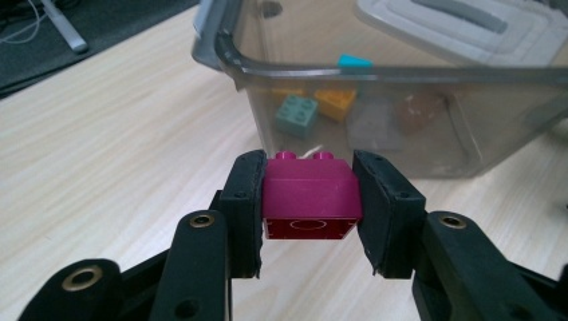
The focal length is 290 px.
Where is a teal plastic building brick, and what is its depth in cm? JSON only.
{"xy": [296, 114], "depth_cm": 18.2}
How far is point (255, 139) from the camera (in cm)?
28.5
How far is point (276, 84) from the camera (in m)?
0.146
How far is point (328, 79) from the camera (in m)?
0.143
